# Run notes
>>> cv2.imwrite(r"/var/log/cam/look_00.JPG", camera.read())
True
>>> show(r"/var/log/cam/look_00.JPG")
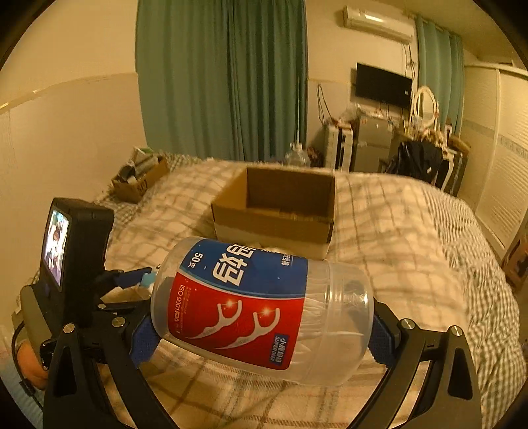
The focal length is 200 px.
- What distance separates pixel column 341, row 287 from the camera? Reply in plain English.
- In camera coordinates, pixel column 341, row 287 has a depth of 79 millimeters.
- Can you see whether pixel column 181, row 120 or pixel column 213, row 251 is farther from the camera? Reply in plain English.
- Depth comparison of pixel column 181, row 120 and pixel column 213, row 251: the farther is pixel column 181, row 120.
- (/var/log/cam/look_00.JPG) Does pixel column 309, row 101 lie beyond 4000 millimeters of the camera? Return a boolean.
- False
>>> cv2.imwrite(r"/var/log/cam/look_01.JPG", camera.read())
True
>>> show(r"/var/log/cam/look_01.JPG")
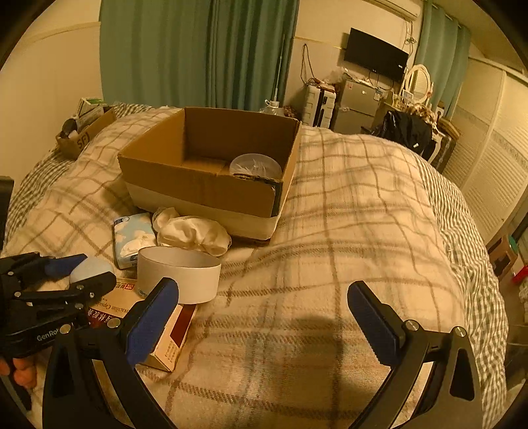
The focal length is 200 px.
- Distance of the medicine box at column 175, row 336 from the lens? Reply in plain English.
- Relative to the camera, the medicine box at column 175, row 336 sits at a depth of 118 millimeters.
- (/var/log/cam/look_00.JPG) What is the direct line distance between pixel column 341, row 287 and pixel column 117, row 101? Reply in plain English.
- Between pixel column 341, row 287 and pixel column 117, row 101, the distance is 1062 millimeters.
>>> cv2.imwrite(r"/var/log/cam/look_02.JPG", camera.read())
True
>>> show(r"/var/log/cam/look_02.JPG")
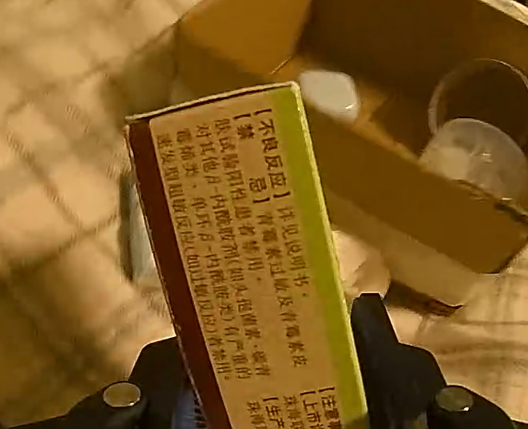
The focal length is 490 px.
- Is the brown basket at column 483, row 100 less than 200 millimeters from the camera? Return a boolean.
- False
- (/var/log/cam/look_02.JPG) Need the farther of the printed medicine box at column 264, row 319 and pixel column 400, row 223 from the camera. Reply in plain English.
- Ranking the printed medicine box at column 264, row 319 and pixel column 400, row 223 by depth, the farther comes out as pixel column 400, row 223.
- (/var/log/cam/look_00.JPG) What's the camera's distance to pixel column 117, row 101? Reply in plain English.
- Pixel column 117, row 101 is at a depth of 629 millimeters.
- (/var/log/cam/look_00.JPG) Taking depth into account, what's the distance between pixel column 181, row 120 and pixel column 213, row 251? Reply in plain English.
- Measured point to point, pixel column 181, row 120 and pixel column 213, row 251 are 1536 millimeters apart.
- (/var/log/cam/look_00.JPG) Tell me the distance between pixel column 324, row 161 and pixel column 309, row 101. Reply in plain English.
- Going straight from pixel column 324, row 161 to pixel column 309, row 101 covers 772 millimeters.
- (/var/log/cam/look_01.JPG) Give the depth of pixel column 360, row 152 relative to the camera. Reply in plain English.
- The estimated depth of pixel column 360, row 152 from the camera is 358 millimeters.
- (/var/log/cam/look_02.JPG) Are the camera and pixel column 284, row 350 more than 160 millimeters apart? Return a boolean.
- False
